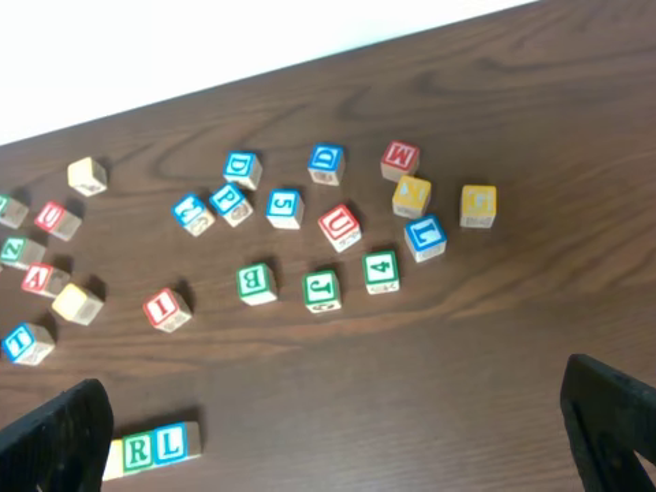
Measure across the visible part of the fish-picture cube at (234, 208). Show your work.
Real size ≈ 4.2 cm
Edges: (219, 188), (243, 220)
Size in pixels = √((243 - 219)² + (220 - 188)²) = 40 px
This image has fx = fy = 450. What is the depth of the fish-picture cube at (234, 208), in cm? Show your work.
Distance = focal length × real size / size in pixels = 450 × 4.2 / 40 = 47.2 cm
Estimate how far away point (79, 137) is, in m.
0.584
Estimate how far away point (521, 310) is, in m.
0.402
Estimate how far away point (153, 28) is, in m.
0.485
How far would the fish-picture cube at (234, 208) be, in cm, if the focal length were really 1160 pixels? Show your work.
Distance = focal length × real size / size in pixels = 1160 × 4.2 / 40 = 121.8 cm
